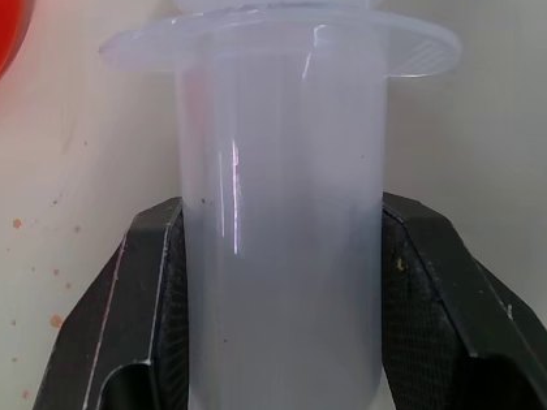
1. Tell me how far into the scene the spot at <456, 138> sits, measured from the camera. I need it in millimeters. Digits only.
99
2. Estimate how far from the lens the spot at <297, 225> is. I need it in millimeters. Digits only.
76
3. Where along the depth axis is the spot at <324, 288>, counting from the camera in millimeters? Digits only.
77
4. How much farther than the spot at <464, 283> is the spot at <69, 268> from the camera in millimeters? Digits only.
47
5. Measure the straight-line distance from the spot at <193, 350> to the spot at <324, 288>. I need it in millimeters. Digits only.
23
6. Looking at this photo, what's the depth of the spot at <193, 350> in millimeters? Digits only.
81
